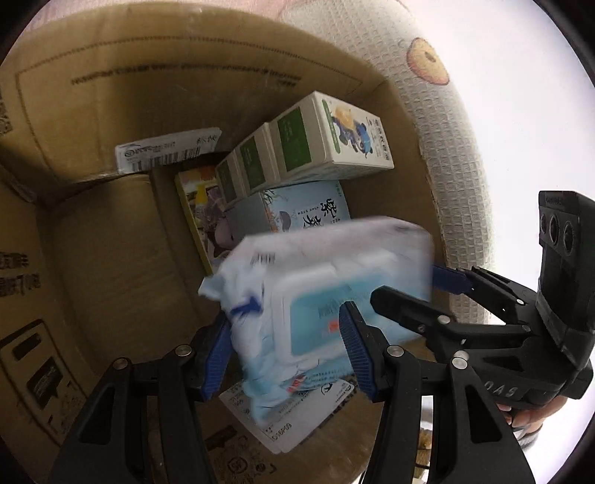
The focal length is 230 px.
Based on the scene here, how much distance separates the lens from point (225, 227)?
0.22m

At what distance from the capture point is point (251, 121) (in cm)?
15.4

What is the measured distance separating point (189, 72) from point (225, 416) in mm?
228

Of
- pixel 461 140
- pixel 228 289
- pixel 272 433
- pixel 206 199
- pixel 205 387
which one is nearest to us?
pixel 205 387

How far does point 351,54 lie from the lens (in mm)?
111

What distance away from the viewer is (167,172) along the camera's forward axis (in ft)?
0.65

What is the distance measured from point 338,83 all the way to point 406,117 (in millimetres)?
68

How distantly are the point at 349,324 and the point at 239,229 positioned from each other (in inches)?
5.59

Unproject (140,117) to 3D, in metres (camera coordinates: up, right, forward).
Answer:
(0.071, -0.086, 0.088)

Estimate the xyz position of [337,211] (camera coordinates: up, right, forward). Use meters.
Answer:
(0.034, 0.039, 0.209)

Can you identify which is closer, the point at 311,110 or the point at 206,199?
the point at 311,110

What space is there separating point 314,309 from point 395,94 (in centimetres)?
19.2

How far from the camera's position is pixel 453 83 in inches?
5.55

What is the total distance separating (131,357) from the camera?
159mm

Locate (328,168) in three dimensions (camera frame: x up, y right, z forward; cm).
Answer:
(4.8, 2.0, 13.2)

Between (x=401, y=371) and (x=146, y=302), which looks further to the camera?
(x=146, y=302)

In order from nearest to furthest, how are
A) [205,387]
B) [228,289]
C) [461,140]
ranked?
[205,387] → [228,289] → [461,140]

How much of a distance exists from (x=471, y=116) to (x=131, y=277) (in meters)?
0.37

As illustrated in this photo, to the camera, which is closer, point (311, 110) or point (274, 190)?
point (311, 110)

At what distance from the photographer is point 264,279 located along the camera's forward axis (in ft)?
0.35

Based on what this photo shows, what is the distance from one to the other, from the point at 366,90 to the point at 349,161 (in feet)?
0.32

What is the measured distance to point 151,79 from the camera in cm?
6.9

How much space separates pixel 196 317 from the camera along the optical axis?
20.9 centimetres
